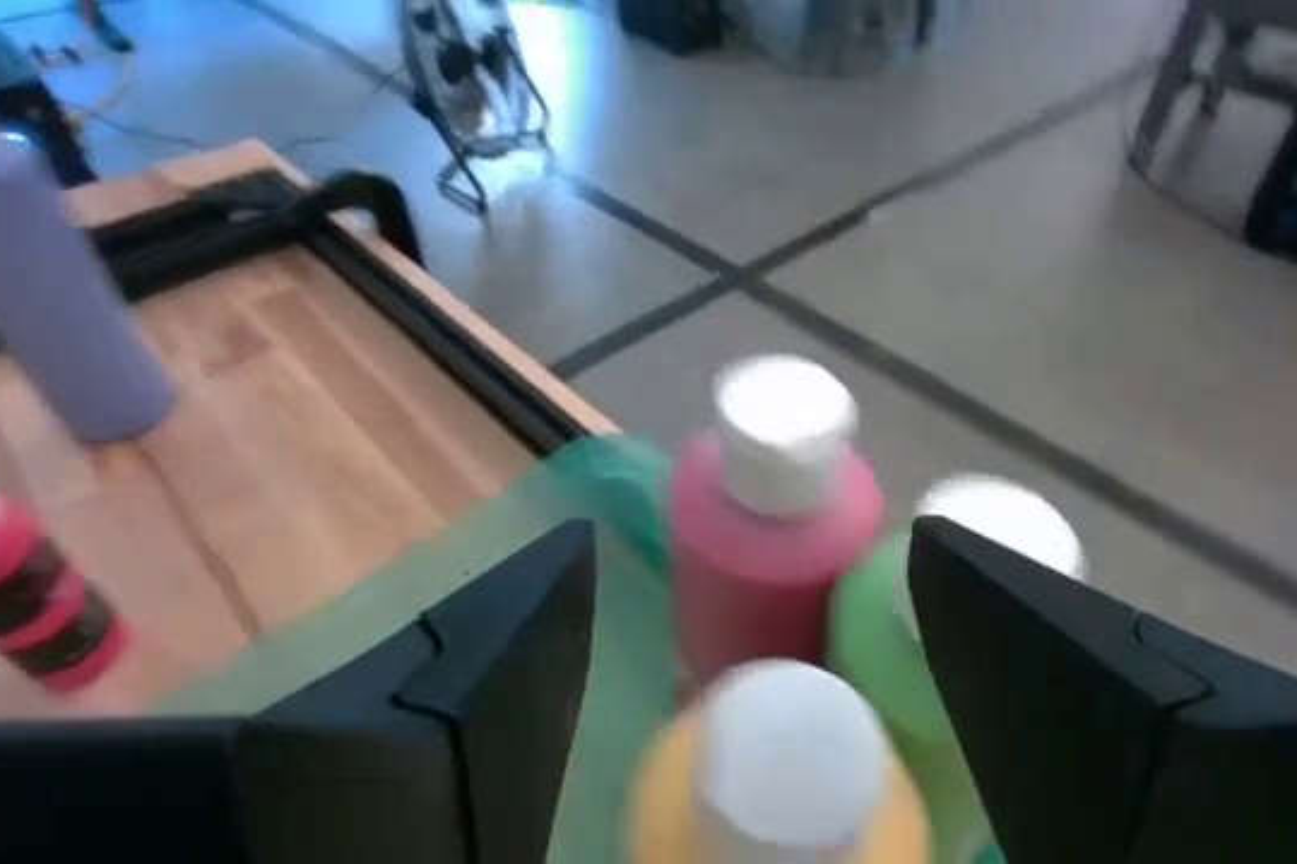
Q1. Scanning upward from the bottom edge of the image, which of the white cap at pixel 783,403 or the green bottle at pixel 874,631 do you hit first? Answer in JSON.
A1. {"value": "the green bottle"}

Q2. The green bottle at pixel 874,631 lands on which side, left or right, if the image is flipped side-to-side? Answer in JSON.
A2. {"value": "left"}

